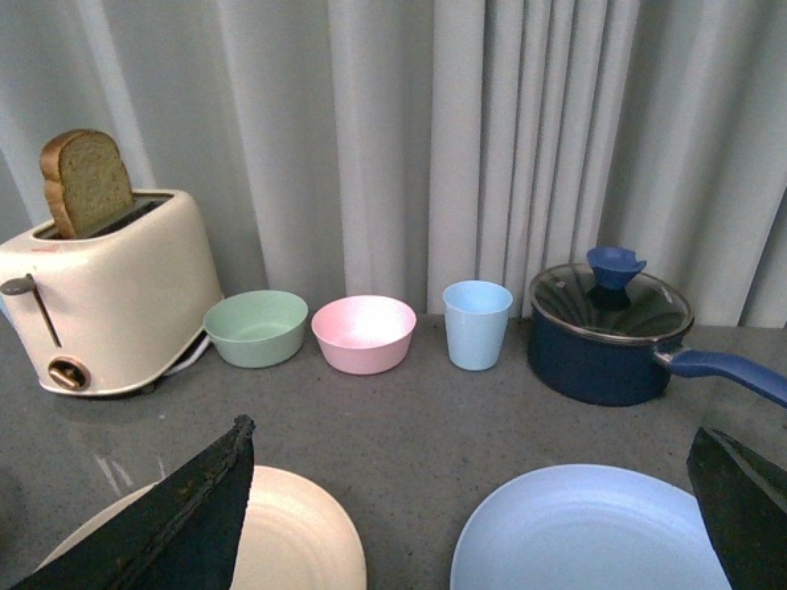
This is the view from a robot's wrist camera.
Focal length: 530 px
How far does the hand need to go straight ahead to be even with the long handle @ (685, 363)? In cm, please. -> 32 cm
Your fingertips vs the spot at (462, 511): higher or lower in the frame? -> higher
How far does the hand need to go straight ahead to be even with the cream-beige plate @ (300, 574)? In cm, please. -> 15 cm
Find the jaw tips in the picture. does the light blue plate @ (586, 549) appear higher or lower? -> lower
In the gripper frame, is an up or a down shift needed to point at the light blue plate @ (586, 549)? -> down
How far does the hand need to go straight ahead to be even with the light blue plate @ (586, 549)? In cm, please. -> 18 cm
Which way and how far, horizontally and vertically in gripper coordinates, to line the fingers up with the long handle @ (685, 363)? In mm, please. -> right: 231 mm and down: 202 mm
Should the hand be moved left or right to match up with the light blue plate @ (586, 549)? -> right
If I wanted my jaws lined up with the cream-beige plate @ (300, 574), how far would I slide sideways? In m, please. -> left: 0.09 m
